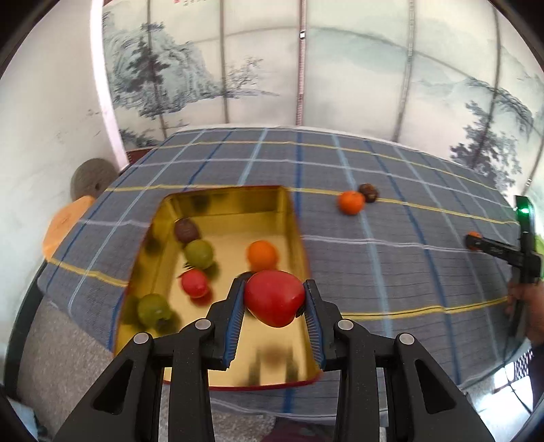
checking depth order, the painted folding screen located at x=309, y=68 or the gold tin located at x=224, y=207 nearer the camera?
the gold tin
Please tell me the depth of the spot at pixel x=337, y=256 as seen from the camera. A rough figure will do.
255 millimetres
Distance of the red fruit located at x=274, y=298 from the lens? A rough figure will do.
99 millimetres
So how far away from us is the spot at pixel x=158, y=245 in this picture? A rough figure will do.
239 millimetres
